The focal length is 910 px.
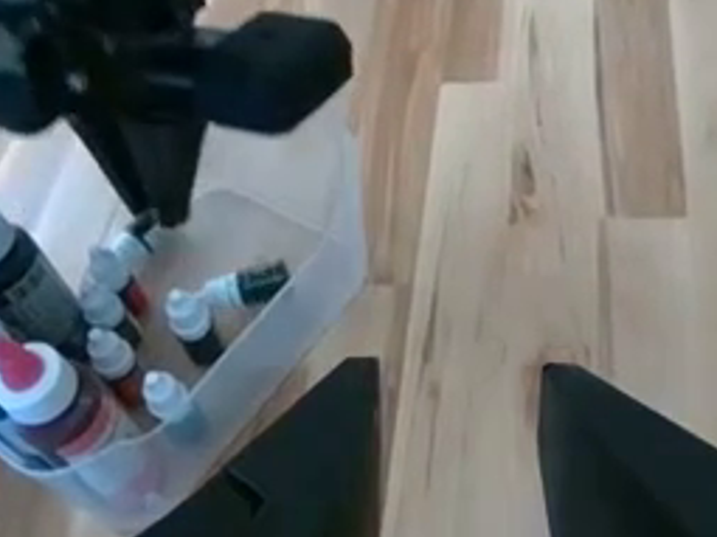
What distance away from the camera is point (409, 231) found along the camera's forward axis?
480mm

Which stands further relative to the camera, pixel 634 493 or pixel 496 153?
pixel 496 153

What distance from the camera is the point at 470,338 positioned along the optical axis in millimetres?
436

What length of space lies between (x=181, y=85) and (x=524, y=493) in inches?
8.69

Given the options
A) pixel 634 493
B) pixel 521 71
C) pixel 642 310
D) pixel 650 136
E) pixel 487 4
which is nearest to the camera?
pixel 634 493

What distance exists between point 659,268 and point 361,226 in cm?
15.3

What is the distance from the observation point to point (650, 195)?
467mm

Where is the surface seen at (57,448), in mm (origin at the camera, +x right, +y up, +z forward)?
(-114, -68, 350)

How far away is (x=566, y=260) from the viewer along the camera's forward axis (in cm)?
45.3

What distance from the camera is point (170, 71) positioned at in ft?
1.194

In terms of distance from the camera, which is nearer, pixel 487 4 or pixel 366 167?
pixel 366 167

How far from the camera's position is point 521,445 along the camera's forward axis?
0.399 m

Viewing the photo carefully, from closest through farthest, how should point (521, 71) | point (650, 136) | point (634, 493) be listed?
point (634, 493) < point (650, 136) < point (521, 71)

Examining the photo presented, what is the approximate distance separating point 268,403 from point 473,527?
114 mm

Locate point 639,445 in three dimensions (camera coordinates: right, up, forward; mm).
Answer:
(26, -16, 82)

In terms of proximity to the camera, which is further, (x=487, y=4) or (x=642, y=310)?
(x=487, y=4)

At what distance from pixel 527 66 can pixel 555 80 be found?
21 millimetres

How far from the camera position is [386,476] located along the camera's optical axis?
1.318 feet

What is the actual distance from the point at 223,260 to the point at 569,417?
41.1 cm

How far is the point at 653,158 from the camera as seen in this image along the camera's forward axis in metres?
0.481

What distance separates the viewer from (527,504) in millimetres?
383

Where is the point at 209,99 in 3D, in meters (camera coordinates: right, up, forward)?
(-0.059, 0.067, 0.363)

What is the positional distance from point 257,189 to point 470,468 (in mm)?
208
